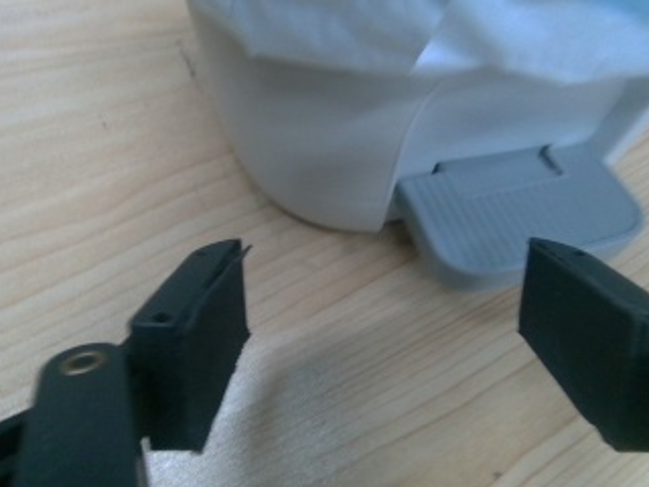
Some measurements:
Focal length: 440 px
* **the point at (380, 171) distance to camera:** 12.3 centimeters
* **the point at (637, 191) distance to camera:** 17.4 centimeters
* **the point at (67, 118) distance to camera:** 18.6 centimeters
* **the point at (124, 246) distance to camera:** 15.3 centimeters
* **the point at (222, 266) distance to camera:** 8.8 centimeters
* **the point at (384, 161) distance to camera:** 12.0 centimeters
